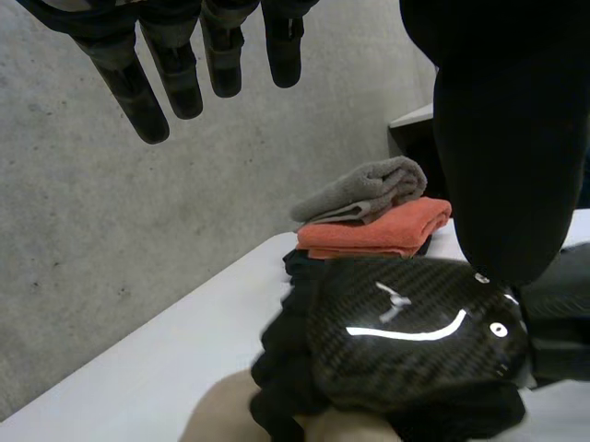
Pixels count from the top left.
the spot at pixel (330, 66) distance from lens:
130.0 centimeters
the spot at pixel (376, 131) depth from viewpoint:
159.6 centimeters
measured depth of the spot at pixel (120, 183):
65.4 centimeters
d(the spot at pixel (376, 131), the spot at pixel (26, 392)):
146.5 centimeters
